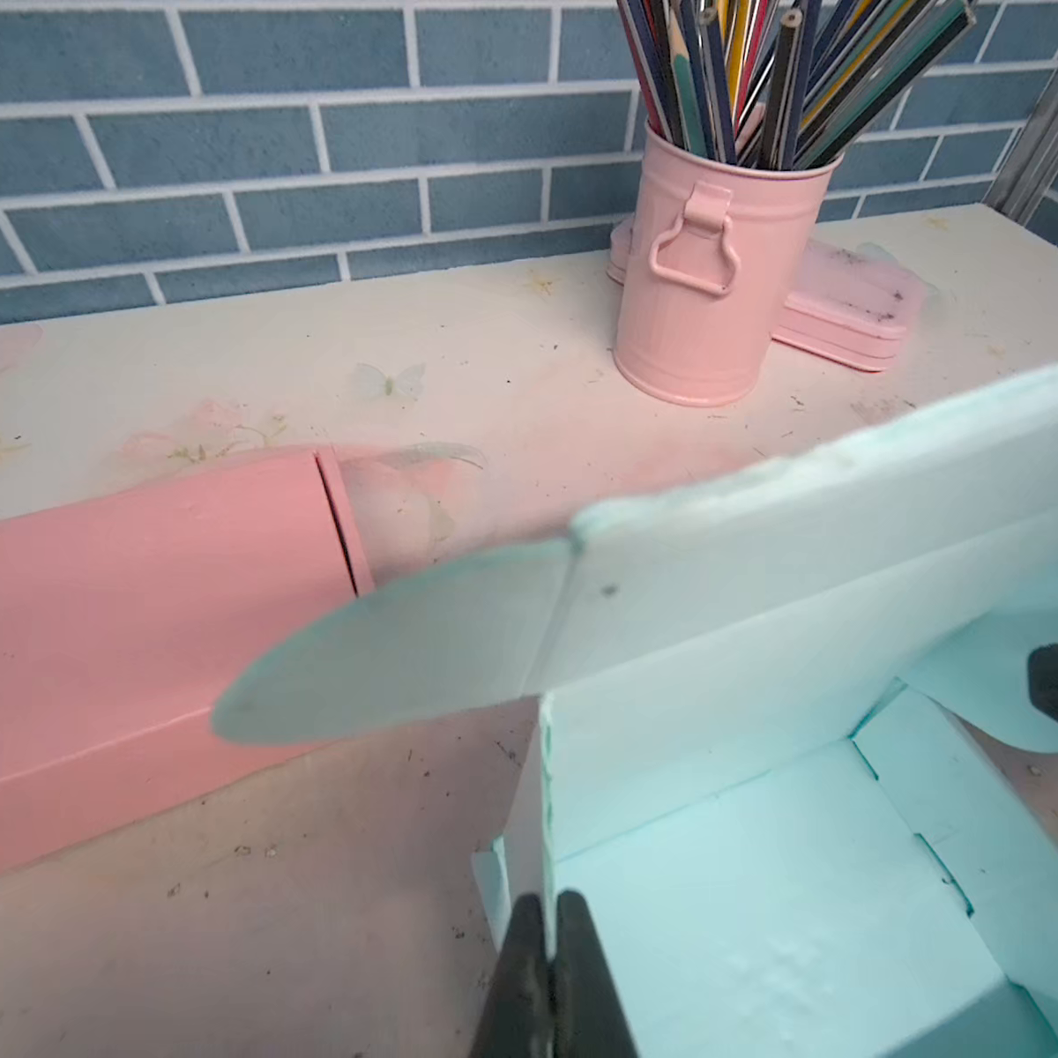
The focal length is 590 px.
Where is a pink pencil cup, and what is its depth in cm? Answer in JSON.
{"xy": [723, 222], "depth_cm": 27.3}
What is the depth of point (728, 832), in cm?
20.6
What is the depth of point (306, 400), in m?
0.337
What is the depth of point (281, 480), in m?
0.241
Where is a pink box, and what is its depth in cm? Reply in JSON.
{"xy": [53, 637], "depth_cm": 19.3}
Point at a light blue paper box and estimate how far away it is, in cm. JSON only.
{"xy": [835, 897], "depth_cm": 19.7}
